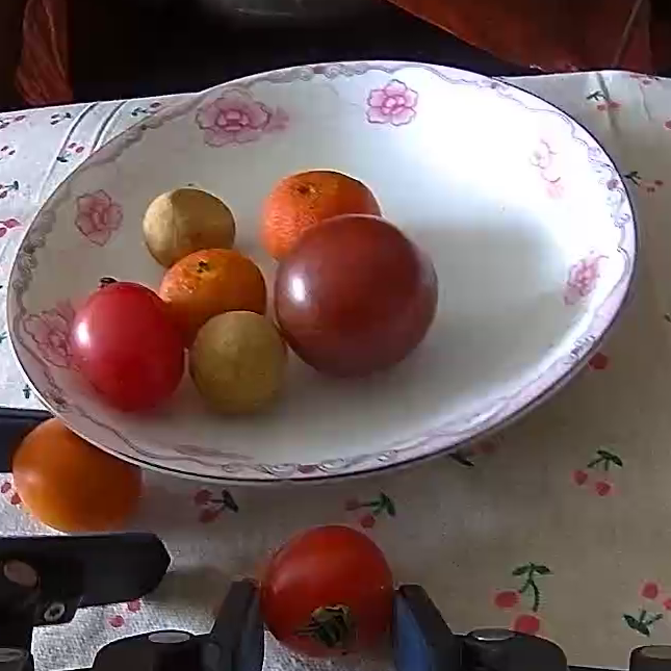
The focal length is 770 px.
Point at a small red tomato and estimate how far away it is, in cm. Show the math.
Position in the image: (326, 588)
Edges: (320, 526), (332, 655)
Size in the image = sqrt((332 - 320)^2 + (655 - 526)^2) = 130 px
Physical size: about 2.4 cm
Distance from the camera = focal length * physical size / size in the image = 770 * 2.4 / 130 = 14.2 cm
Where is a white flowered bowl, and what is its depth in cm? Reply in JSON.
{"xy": [534, 120], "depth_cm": 23.6}
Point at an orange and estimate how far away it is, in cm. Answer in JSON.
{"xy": [77, 479], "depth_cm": 17.9}
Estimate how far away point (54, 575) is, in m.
0.15
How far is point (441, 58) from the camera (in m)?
0.36
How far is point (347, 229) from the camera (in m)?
0.19
